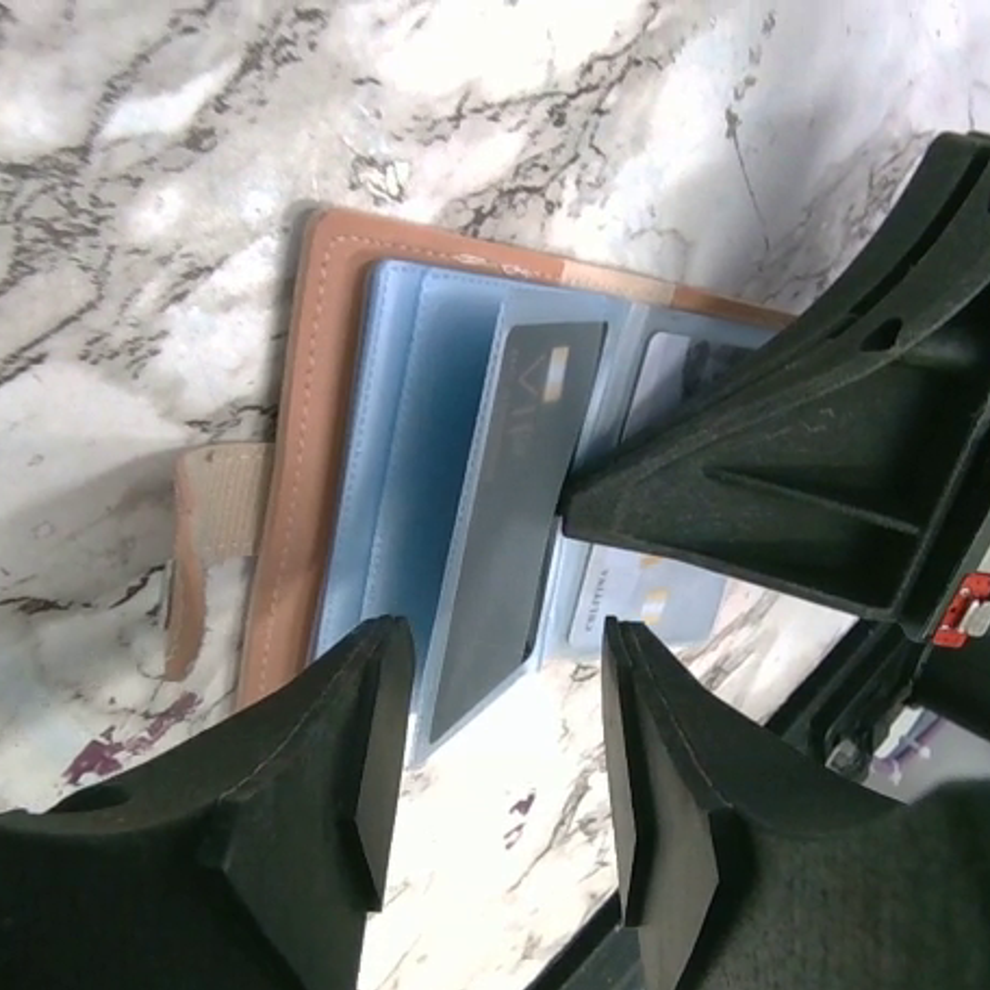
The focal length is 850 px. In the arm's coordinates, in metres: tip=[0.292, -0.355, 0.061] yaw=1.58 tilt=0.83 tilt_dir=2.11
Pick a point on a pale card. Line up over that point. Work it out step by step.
Pale card: at (665, 598)
Going straight down, the gripper lands at: (386, 564)
Error right in the picture ≈ 0.086 m
Error up in the picture ≈ -0.043 m
Picture right, in the arm's axes = (cos(yaw), sin(yaw)) = (cos(1.58), sin(1.58)) = (-0.009, 1.000)
Picture up, in the arm's axes = (-sin(yaw), cos(yaw)) = (-1.000, -0.009)
Move = error right · picture right + error up · picture up = 0.086 · (-0.009, 1.000) + (-0.043) · (-1.000, -0.009) = (0.042, 0.086) m
Target = tip + move = (0.292, -0.355) + (0.042, 0.086) = (0.334, -0.269) m
Distance to move = √(0.042² + 0.086²) = 0.096 m
Lined up before moving (within 0.02 m)? 0.096 ≥ 0.02, so no
